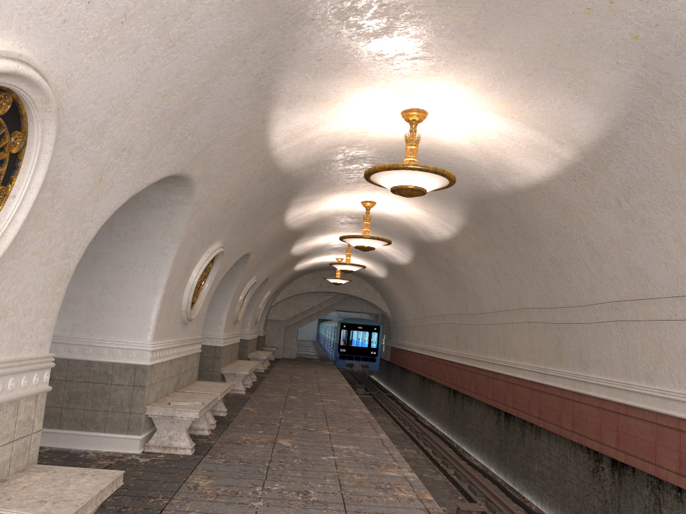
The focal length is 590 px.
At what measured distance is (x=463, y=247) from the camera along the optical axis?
1146 cm

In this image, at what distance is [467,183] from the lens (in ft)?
28.0

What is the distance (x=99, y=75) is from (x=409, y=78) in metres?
3.25

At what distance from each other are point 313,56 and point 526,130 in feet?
8.55

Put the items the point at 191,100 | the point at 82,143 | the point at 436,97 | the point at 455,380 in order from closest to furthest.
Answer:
the point at 82,143, the point at 191,100, the point at 436,97, the point at 455,380

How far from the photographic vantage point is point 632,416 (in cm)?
688

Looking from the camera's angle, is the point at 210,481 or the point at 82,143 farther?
the point at 210,481

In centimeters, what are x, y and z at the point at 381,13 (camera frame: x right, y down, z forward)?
(29, -181, 442)

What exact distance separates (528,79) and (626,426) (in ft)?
14.1

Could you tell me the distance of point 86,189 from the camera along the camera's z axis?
3.85 metres

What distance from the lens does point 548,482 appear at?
9.19 meters

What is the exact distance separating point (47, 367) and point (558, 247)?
6.36m

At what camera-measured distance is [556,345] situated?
902 cm

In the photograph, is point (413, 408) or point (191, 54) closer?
point (191, 54)

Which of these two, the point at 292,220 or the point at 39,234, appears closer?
the point at 39,234

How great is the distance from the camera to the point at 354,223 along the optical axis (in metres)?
13.7

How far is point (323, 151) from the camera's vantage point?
7.67 meters

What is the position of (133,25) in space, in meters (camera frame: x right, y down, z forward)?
(-1.10, -1.21, 3.11)

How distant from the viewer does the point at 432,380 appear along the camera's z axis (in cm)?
1790

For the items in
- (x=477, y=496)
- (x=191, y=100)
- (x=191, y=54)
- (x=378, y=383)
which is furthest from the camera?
(x=378, y=383)

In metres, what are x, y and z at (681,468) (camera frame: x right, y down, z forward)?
(3.37, 2.11, 5.92)

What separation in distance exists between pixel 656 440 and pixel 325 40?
5.36 meters

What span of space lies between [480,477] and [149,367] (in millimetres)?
7296
